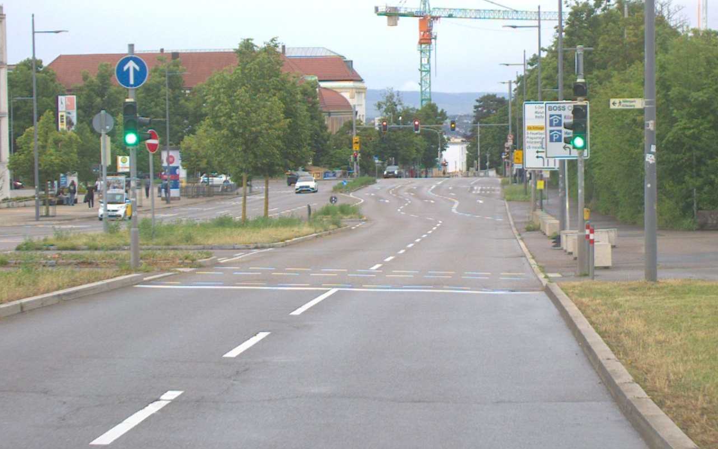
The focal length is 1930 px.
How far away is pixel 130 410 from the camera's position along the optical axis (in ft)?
42.4

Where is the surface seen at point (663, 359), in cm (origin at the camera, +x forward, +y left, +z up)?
(1582, -249, -110)

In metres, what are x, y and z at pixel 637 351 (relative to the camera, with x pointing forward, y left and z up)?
(16.61, -2.40, -1.09)

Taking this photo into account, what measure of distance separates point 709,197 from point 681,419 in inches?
2290

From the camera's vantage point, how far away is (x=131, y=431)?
38.9ft

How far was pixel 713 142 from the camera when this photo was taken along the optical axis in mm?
68037

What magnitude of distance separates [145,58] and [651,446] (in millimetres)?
24876

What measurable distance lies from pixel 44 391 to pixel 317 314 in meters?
8.78

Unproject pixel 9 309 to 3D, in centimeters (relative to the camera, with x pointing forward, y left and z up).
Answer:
(2182, 397, -96)

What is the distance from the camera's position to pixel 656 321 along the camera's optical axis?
801 inches

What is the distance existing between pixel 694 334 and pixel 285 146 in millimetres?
50472

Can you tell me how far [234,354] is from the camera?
17.1 m

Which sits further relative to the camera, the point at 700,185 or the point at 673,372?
the point at 700,185

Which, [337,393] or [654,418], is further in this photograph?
[337,393]

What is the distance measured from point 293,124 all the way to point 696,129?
14.4 metres

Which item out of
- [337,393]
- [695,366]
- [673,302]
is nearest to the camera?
[337,393]

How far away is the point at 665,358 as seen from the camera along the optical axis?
52.0 ft

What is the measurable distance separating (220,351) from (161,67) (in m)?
18.5

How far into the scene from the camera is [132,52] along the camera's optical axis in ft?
115

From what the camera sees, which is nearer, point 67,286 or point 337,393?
point 337,393

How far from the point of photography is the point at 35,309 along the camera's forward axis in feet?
74.0

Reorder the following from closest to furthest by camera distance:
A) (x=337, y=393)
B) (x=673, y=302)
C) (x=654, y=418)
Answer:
1. (x=654, y=418)
2. (x=337, y=393)
3. (x=673, y=302)

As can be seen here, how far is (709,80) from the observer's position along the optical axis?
70.1 meters
